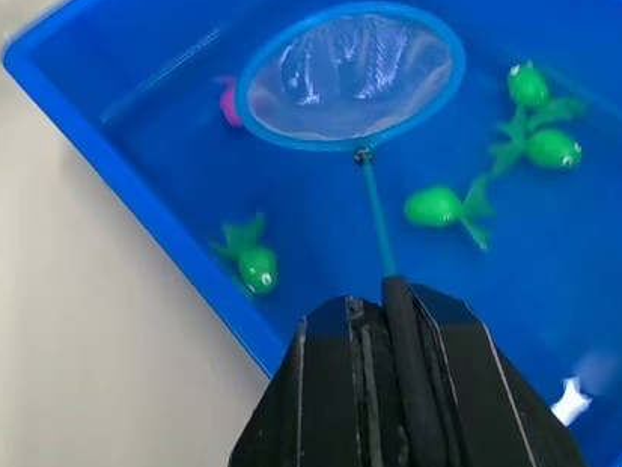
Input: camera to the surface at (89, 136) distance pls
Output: The camera is 254 mm from the surface at (89, 136).
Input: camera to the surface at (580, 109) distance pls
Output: The camera is 247 mm from the surface at (580, 109).
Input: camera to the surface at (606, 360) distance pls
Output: The camera is 208 mm from the surface at (606, 360).
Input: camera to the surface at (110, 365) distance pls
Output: The camera is 271 mm from the surface at (110, 365).
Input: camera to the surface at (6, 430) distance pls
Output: The camera is 278 mm from the surface at (6, 430).
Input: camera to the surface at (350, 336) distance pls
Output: The camera is 71 mm from the surface at (350, 336).
